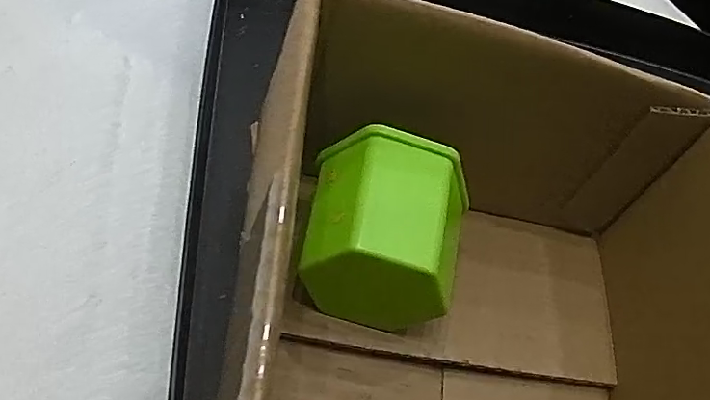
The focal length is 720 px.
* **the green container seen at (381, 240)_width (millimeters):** 48
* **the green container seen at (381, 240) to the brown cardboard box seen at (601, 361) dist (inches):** 5
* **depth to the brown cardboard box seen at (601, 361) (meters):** 0.26
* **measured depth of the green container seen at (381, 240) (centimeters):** 21
